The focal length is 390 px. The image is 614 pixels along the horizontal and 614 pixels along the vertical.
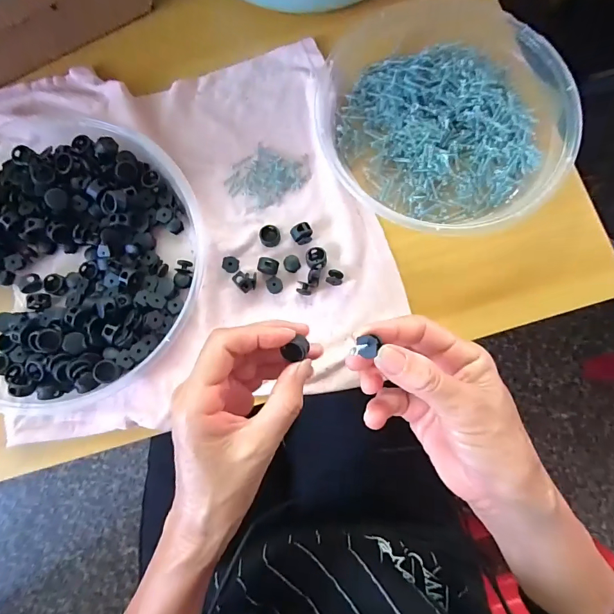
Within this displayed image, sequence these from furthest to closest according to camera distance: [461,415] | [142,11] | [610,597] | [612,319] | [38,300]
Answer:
1. [612,319]
2. [142,11]
3. [38,300]
4. [610,597]
5. [461,415]

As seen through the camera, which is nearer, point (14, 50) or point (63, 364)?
point (63, 364)

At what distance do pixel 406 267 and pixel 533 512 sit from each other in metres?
0.188

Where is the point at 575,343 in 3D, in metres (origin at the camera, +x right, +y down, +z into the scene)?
(0.591, 0.080, 0.879)

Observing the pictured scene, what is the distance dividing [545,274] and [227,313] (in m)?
0.271

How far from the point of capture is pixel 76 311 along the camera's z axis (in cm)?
28.8

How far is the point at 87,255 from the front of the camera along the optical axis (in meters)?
0.318

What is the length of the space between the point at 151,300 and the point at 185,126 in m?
0.162

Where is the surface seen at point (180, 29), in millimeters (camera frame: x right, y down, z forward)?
(-124, -270, 369)

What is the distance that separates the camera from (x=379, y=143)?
335 mm

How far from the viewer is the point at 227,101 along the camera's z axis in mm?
345

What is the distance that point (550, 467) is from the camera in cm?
83.0

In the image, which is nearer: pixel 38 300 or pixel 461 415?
pixel 461 415

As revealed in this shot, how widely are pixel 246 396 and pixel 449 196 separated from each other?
234 millimetres

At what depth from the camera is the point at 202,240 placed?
1.050 feet

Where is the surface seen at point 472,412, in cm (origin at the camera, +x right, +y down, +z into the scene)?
(8.9, 5.7, 21.3)

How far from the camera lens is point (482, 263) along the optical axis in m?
0.335

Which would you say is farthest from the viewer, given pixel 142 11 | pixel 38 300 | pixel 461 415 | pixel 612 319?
pixel 612 319

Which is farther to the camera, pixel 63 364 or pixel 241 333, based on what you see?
pixel 63 364

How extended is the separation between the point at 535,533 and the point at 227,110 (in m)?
0.385

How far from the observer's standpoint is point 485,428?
0.214 metres

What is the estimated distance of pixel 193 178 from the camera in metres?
0.330

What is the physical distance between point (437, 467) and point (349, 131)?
0.273 m
